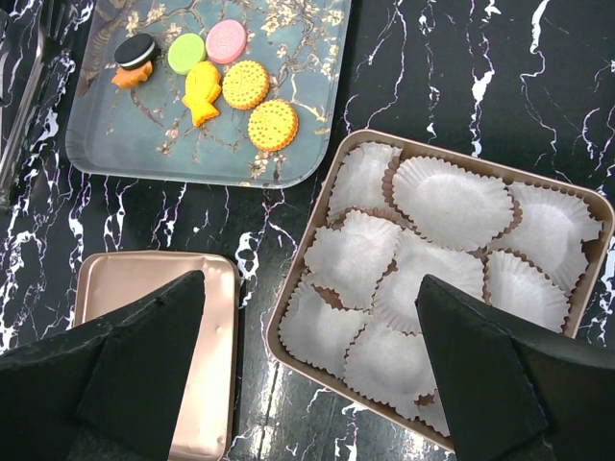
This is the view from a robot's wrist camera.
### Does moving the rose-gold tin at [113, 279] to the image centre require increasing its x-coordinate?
yes

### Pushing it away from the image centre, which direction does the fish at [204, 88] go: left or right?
left

